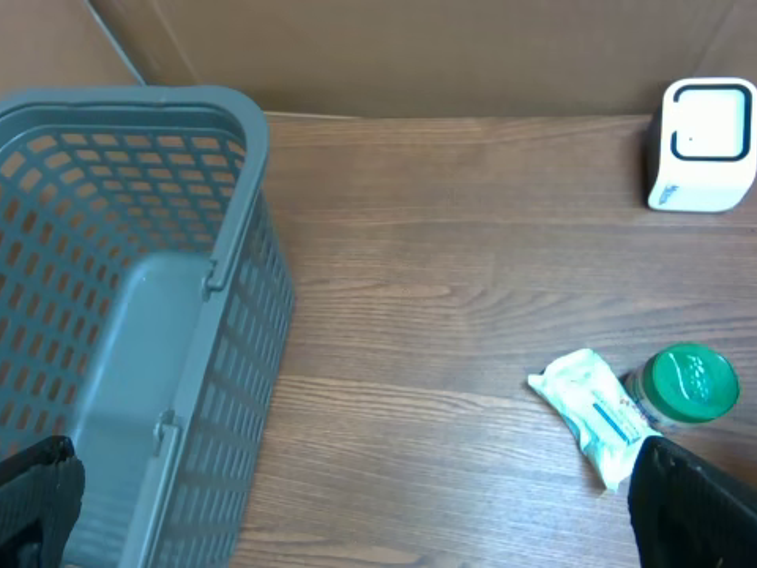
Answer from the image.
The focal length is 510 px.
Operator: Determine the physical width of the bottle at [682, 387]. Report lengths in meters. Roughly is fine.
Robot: 0.08
